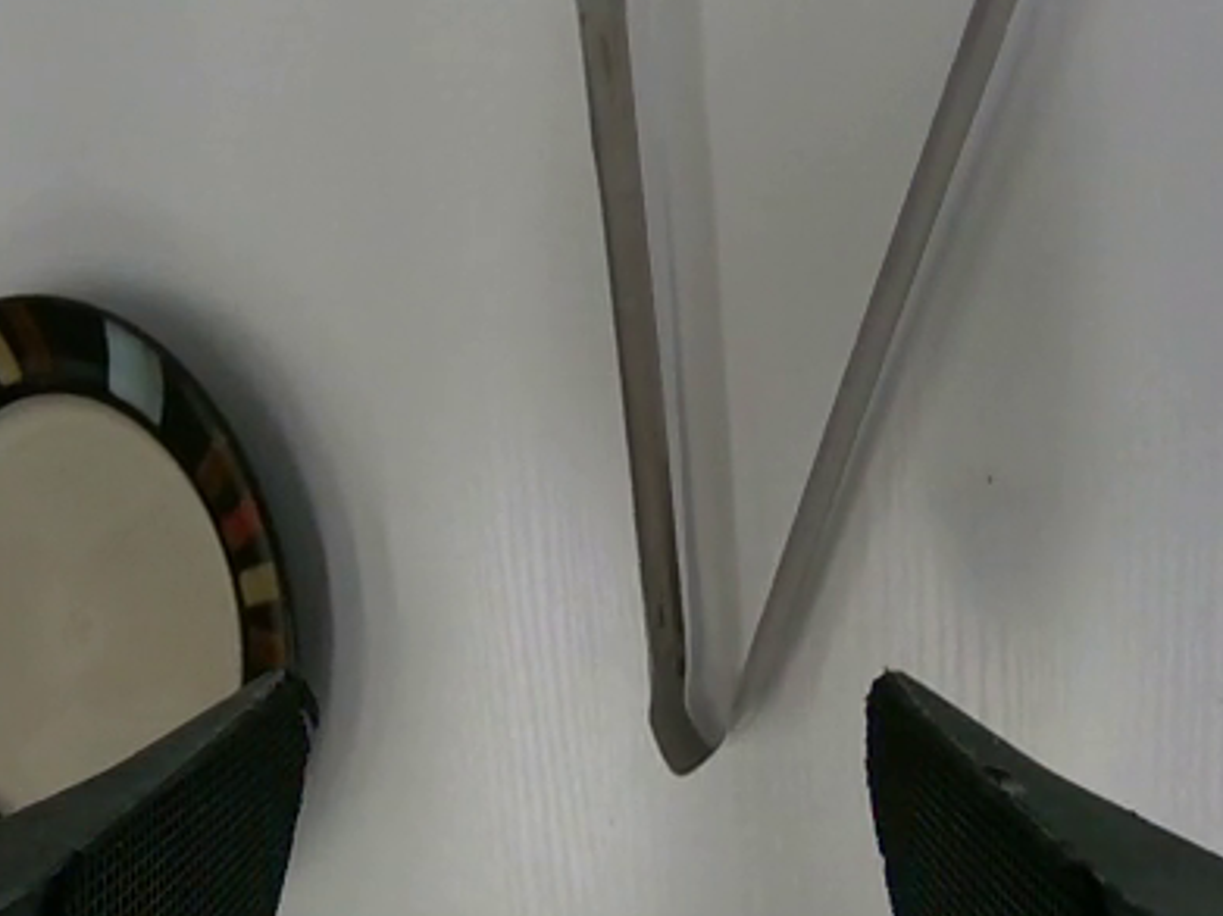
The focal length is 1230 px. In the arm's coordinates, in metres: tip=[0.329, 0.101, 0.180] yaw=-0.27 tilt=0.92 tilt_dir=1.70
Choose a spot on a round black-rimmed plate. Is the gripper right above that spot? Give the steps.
Round black-rimmed plate: pixel (57, 567)
Going straight down, the gripper lands at: (900, 579)
Gap right in the image ≈ -0.287 m
Gap up in the image ≈ -0.009 m
Image right, in the arm's axes = (cos(yaw), sin(yaw)) = (cos(-0.27), sin(-0.27)) = (0.964, -0.267)
Image up, in the arm's axes = (-sin(yaw), cos(yaw)) = (0.267, 0.964)
Move = gap right * image right + gap up * image up = -0.287 * (0.964, -0.267) + (-0.009) * (0.267, 0.964) = (-0.279, 0.068) m
Goal = tip + move = (0.329, 0.101) + (-0.279, 0.068) = (0.050, 0.169) m
Distance to move = sqrt((-0.279)^2 + 0.068^2) = 0.287 m
Lined up (within 0.02 m)? 0.287 >= 0.02, so no
